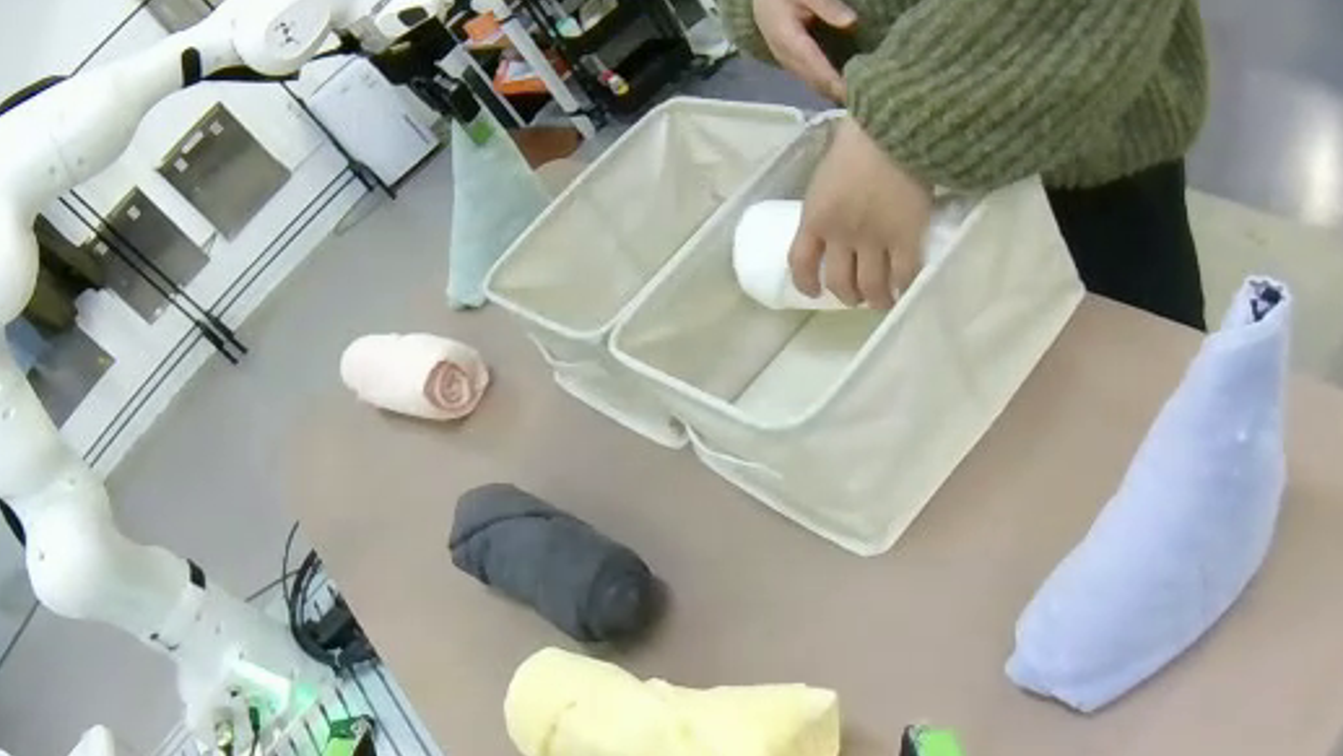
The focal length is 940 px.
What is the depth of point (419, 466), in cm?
100.0
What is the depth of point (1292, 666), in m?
0.423
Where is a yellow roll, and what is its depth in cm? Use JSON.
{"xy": [726, 754], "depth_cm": 50.6}
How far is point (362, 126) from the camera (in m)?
4.016
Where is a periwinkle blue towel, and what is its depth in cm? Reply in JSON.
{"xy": [1175, 546], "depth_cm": 41.6}
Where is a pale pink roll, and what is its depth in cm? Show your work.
Location: (406, 372)
Endpoints: (414, 336), (414, 416)
Apparent span = 416 - 336 = 80 px
True span: about 8.8 cm
Depth = focal length * true span / apparent span = 940 * 8.8 / 80 = 103.4 cm
